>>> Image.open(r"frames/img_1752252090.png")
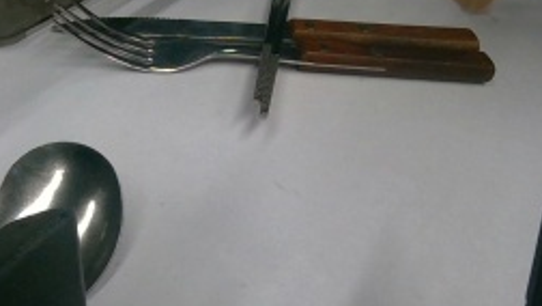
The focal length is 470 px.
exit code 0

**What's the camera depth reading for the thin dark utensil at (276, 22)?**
23.4 cm.

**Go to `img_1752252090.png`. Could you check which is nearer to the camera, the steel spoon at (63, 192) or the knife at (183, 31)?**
Should be the steel spoon.

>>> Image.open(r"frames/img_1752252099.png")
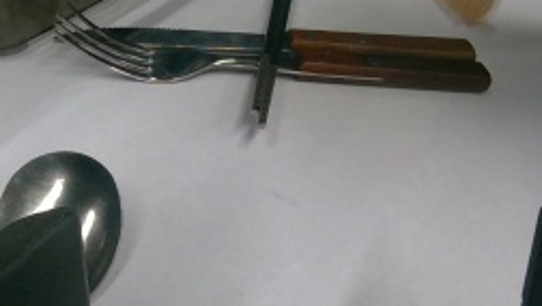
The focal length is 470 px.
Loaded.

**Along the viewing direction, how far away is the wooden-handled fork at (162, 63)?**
I'd estimate 21.0 cm.

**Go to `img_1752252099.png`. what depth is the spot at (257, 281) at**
14.5 cm.

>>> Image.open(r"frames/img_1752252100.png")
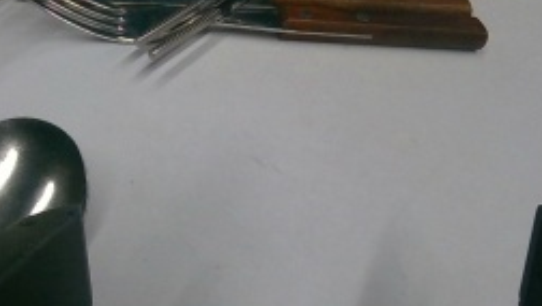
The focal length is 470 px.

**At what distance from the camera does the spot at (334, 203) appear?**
Around 15.4 cm.

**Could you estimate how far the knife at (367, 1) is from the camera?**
I'd estimate 22.0 cm.

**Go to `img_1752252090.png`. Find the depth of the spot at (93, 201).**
The spot at (93, 201) sits about 13.4 cm away.

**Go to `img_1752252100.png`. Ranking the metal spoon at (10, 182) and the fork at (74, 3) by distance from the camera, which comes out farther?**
The fork is more distant.

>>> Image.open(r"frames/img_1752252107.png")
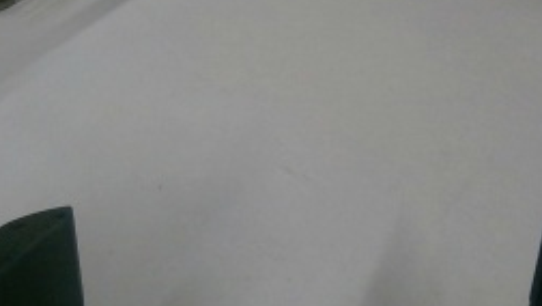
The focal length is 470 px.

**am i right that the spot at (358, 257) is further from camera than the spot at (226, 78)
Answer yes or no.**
no

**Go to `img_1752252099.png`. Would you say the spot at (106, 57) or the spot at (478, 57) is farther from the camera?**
The spot at (478, 57), it's more distant.

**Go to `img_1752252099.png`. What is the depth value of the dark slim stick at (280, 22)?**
Looks like 24.6 cm.

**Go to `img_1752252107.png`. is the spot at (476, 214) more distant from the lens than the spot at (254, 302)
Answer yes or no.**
yes

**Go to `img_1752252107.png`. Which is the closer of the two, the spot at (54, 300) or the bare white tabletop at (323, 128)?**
The spot at (54, 300) is closer.

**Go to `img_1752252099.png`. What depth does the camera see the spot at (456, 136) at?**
It's about 21.2 cm away.

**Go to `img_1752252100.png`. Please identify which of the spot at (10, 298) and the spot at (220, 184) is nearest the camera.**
The spot at (10, 298).

